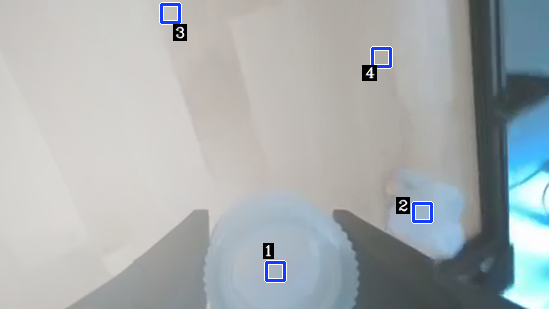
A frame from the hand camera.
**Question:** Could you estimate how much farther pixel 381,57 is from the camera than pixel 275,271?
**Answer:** approx. 283mm

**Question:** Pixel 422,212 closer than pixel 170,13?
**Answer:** no

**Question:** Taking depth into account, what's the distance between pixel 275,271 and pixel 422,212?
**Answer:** approx. 331mm

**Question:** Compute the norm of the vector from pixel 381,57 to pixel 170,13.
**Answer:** approx. 192mm

